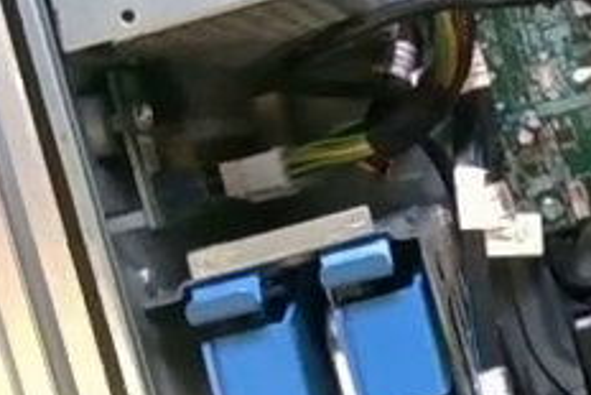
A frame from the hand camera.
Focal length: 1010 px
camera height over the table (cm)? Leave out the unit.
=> 38.6
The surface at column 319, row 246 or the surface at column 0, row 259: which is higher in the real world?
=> surface at column 319, row 246
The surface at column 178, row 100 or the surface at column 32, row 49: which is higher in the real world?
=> surface at column 32, row 49
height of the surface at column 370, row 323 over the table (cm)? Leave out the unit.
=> 15.6
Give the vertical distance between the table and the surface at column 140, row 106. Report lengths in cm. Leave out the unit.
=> 13.9
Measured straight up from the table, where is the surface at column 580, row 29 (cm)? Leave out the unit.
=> 1.7
